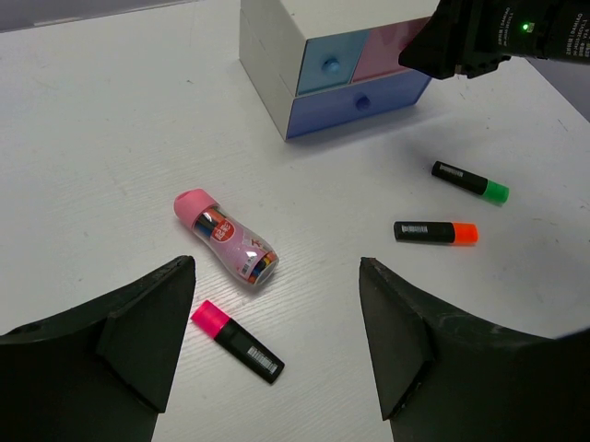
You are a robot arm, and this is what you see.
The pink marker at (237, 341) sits 35.9 cm from the camera.
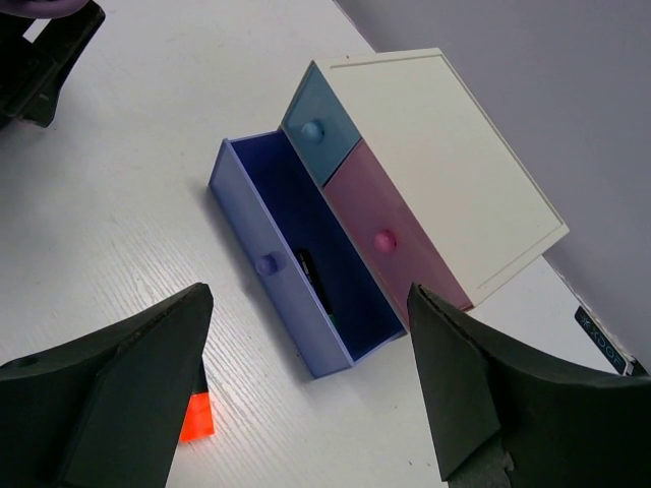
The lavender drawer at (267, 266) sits 35.4 cm from the camera.
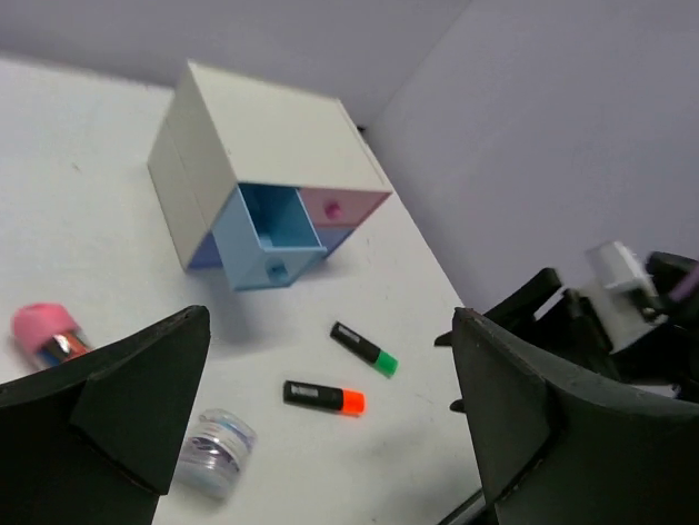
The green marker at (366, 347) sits 59.0 cm from the camera.
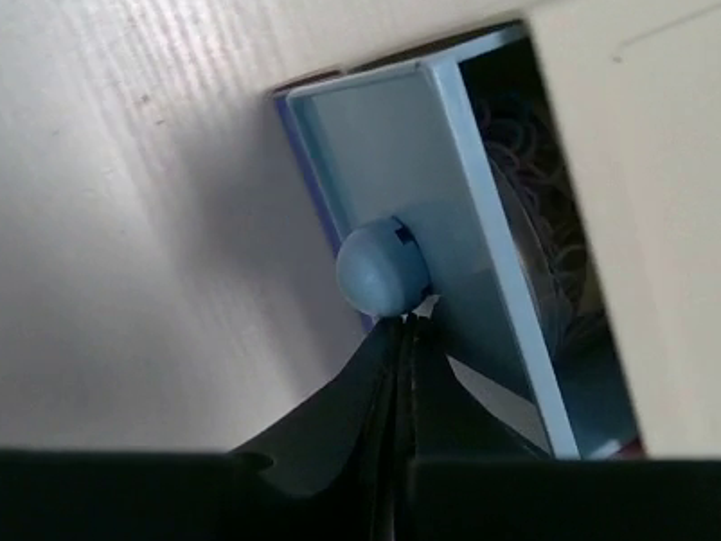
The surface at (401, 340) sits 13.0 cm from the camera.
